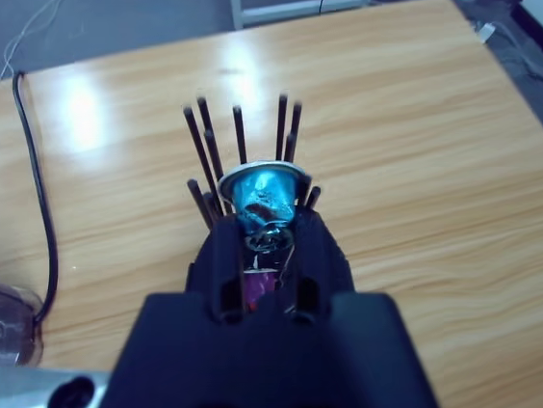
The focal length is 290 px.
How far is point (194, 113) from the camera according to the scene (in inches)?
14.98

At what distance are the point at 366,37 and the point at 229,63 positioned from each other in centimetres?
20.5

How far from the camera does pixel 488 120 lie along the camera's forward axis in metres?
0.379

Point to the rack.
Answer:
[241,141]

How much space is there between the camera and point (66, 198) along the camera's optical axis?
0.327 m

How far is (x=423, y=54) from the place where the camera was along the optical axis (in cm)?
42.8

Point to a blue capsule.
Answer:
(266, 193)

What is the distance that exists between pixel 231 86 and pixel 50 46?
68.48 inches

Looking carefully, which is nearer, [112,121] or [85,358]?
[85,358]

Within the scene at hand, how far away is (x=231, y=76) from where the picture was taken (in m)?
0.408

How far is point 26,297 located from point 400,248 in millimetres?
381

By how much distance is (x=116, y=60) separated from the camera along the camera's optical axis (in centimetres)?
41.9

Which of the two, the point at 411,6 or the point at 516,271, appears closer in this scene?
the point at 516,271

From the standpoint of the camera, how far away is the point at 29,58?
59.37 inches

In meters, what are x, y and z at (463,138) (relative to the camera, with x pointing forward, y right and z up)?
(0.365, 0.239, 0.081)

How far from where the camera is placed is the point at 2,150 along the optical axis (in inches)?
13.94

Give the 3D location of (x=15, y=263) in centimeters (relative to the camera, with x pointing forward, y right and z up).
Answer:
(29.4, -27.3, -6.3)

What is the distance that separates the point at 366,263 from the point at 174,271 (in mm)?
200

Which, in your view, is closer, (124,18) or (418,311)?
(418,311)
